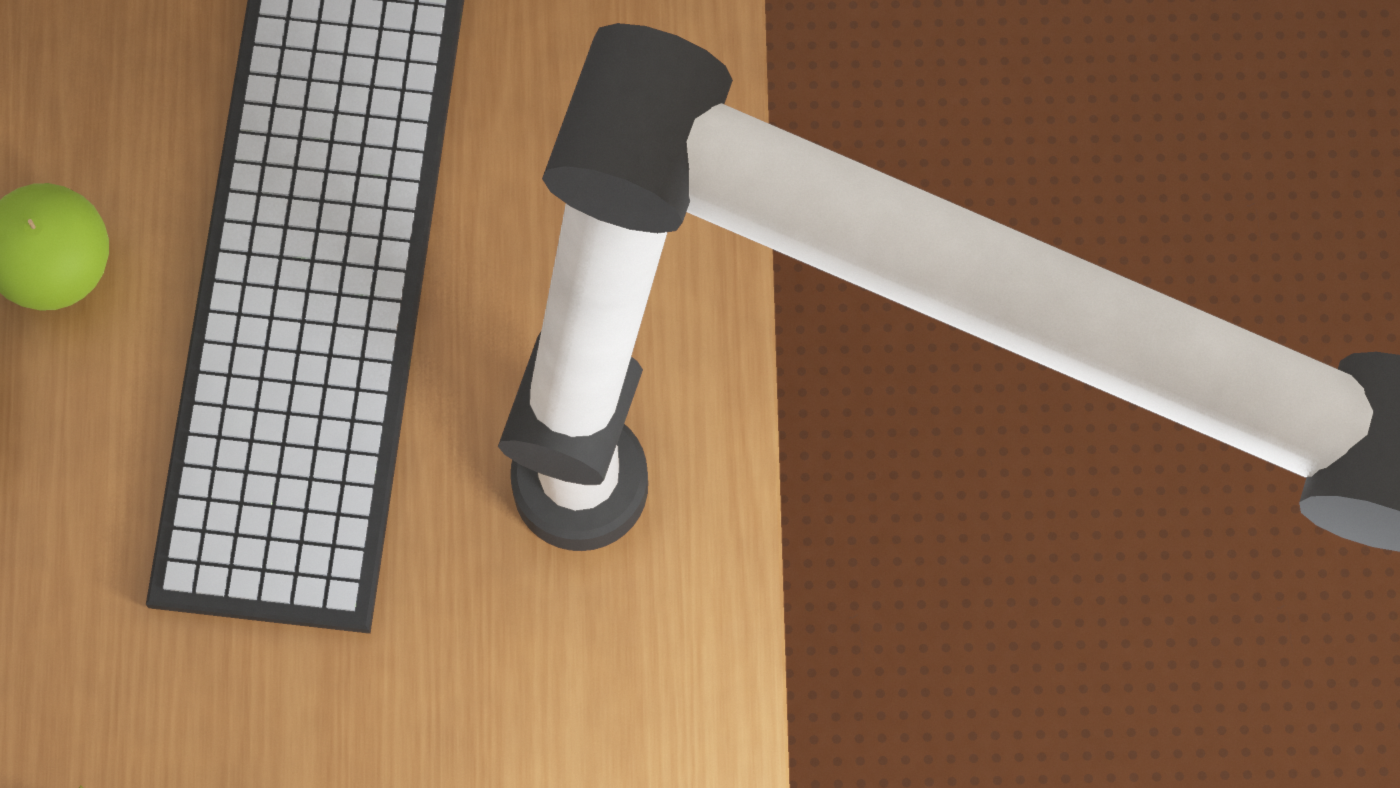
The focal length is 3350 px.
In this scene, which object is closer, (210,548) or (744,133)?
(744,133)

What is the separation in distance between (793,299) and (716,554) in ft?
2.79

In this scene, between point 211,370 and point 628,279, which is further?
point 211,370

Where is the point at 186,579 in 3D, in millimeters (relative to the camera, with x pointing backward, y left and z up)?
(-1929, 296, -107)

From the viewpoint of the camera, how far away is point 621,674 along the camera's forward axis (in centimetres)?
193.0

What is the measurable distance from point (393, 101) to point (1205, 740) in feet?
3.26

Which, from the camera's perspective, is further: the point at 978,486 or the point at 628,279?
the point at 978,486

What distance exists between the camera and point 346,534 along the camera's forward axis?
6.354 ft

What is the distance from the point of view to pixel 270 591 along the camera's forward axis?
1927 mm

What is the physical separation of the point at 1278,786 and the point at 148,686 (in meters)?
1.08

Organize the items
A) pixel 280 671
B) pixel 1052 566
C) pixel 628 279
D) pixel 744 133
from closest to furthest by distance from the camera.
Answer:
pixel 744 133 → pixel 628 279 → pixel 280 671 → pixel 1052 566

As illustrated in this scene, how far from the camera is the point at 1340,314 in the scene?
2.78 metres

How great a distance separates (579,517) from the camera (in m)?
1.92

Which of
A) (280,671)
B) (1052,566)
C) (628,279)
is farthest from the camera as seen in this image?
(1052,566)

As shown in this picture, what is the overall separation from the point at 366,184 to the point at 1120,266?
963 millimetres

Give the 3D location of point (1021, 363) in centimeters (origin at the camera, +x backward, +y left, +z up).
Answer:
(-276.5, -26.6, 2.5)

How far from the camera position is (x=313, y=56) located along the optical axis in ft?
6.65

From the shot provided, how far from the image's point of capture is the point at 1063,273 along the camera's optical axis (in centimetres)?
137.1

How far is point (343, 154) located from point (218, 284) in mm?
109

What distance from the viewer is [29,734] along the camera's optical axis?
192.0 centimetres

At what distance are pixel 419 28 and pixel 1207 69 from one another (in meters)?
1.01

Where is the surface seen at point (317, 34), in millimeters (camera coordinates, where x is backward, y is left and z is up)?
(-2030, 232, 218)

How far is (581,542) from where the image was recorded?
1928mm
